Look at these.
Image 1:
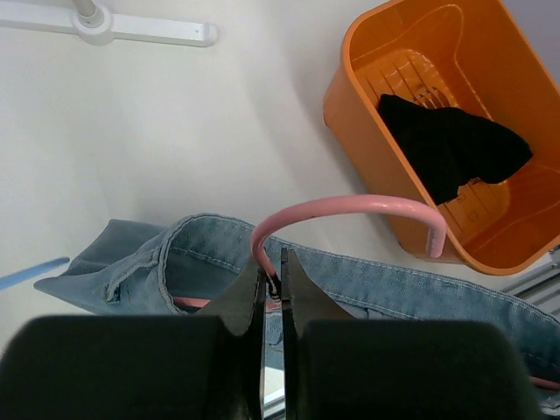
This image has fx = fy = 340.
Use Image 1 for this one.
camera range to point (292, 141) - 57.1 centimeters
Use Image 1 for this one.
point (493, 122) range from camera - 57.1 centimeters
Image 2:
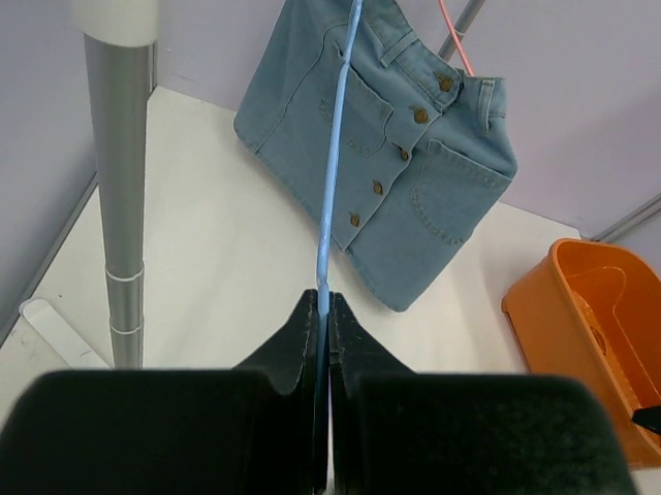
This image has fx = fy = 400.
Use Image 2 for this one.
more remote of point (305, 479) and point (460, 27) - Point (460, 27)
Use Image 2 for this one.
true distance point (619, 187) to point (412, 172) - 72.5 centimeters
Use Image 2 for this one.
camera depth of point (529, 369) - 74.1 centimeters
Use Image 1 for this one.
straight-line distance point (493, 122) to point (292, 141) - 34.2 centimeters
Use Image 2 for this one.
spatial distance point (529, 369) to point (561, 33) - 60.5 centimeters
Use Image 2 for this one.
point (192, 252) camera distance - 63.7 centimeters
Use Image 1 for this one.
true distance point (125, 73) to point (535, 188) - 68.9 centimeters
